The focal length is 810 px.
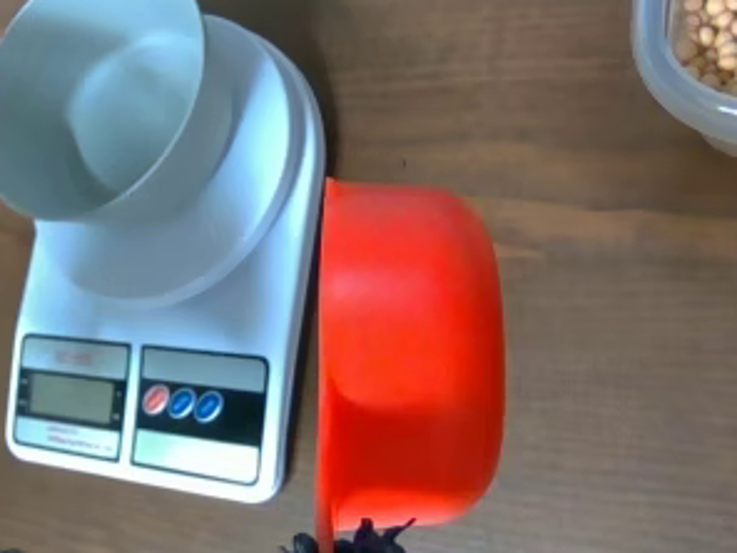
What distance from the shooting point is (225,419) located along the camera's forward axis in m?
0.347

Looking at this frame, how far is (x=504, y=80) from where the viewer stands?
1.194 ft

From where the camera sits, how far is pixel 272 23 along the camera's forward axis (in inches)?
16.39

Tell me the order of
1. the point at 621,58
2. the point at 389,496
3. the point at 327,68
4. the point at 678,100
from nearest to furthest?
the point at 389,496, the point at 678,100, the point at 621,58, the point at 327,68

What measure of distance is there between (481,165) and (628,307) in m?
0.088

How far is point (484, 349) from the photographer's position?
103mm

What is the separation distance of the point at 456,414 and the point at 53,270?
0.338 metres

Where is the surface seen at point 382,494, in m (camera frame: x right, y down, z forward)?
(0.002, 0.027, 0.099)

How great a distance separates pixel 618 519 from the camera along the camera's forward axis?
0.302m

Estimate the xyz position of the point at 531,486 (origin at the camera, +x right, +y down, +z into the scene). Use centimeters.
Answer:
(6.3, 8.2, 31.5)

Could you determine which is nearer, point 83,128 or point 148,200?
point 148,200

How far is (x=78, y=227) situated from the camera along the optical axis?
376 millimetres

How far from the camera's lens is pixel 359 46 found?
39.5 cm

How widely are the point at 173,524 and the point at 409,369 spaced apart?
0.978 ft

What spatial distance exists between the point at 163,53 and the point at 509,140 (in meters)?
0.165

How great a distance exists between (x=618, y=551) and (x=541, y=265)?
0.376 ft

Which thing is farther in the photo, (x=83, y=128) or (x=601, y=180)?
(x=83, y=128)

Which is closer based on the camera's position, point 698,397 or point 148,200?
point 698,397

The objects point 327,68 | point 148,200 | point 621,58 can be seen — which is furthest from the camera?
point 327,68

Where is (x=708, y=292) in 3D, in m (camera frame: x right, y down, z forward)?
(0.127, 0.007, 0.312)

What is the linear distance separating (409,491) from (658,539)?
9.08 inches

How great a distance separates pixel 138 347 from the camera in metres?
0.368

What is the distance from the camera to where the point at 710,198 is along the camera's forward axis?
32.1 centimetres
